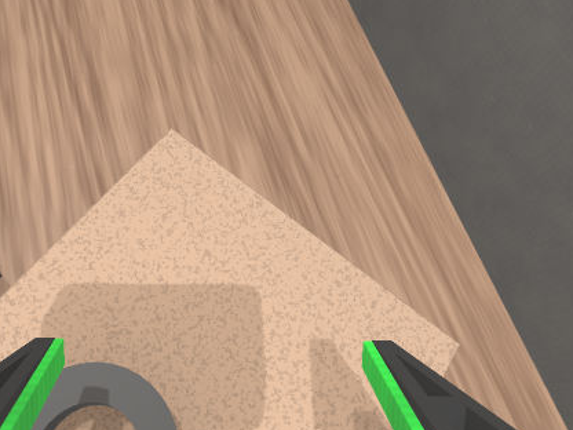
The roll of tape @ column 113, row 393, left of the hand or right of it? left
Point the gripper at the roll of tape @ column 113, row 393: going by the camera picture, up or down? down
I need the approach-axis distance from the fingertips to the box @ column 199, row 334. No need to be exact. 6 centimetres
